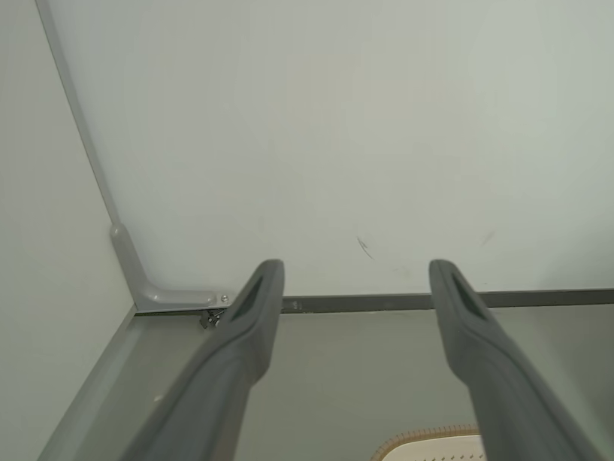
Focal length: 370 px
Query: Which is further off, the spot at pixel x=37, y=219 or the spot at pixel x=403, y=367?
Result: the spot at pixel x=403, y=367
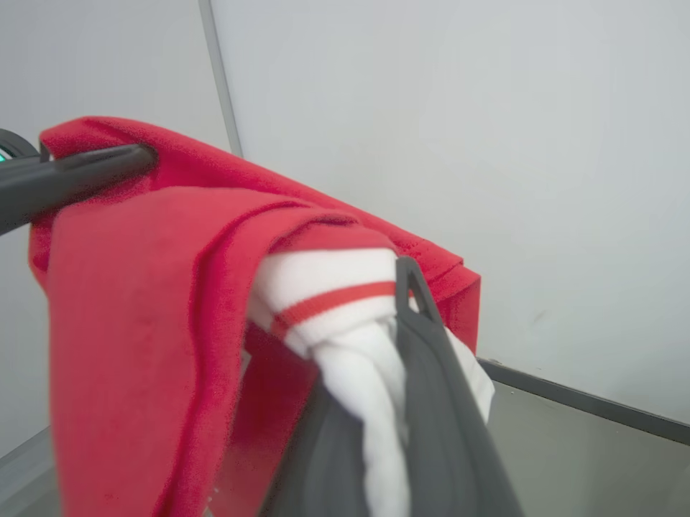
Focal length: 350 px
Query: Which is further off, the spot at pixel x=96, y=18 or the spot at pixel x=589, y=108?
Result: the spot at pixel x=96, y=18
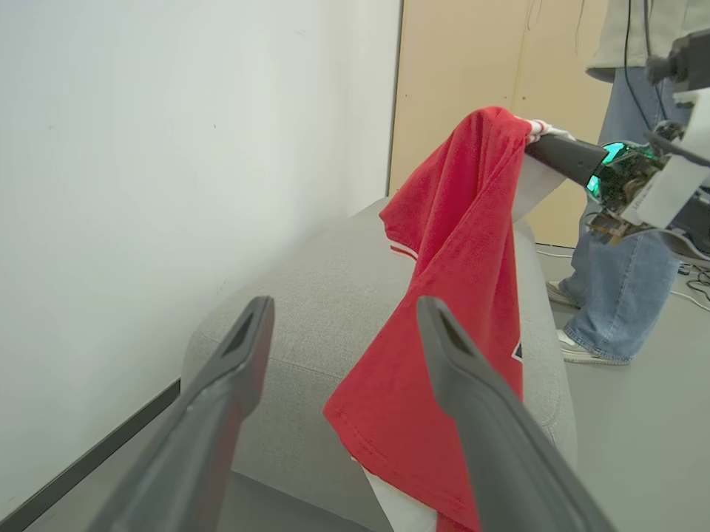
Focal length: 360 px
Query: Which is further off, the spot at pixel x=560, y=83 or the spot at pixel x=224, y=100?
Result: the spot at pixel x=560, y=83
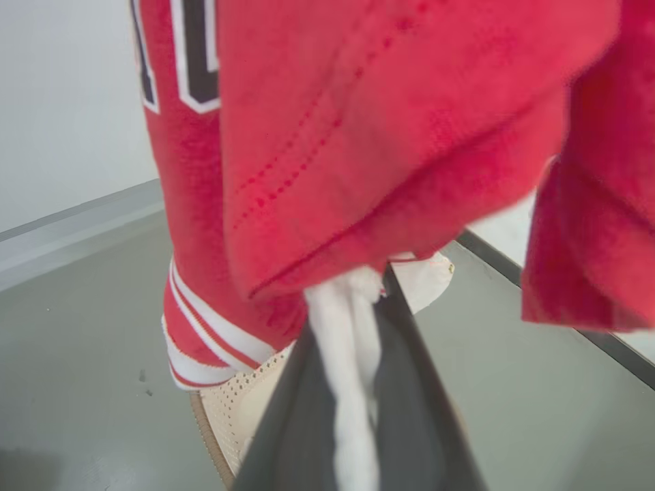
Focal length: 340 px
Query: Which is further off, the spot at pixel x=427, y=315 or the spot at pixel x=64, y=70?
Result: the spot at pixel x=427, y=315
